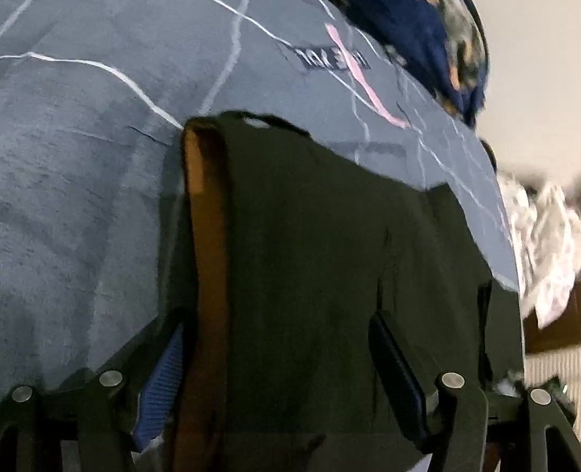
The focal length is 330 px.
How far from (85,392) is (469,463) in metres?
0.09

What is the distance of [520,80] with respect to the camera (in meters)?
0.60

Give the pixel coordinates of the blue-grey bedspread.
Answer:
(31, 120)

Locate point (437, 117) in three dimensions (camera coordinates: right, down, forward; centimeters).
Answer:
(22.1, -17.5, 42.9)

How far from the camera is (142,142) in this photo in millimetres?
116

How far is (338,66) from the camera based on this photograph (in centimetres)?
26.1

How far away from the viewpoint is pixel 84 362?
84 millimetres

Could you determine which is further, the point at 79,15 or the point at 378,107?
the point at 378,107

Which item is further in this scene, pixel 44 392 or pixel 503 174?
pixel 503 174

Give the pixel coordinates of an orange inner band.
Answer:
(205, 273)

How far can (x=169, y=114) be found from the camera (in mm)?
129

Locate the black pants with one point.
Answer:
(311, 273)

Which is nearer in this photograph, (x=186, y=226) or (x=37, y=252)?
(x=37, y=252)

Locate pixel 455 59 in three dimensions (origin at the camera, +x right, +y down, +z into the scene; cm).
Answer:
(25.0, -26.2, 39.1)

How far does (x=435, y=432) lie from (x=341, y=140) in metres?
0.20

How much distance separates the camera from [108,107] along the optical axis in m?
0.10

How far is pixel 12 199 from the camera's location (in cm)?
7.1

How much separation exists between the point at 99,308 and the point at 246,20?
20.1 centimetres

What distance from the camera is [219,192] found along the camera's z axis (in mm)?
121
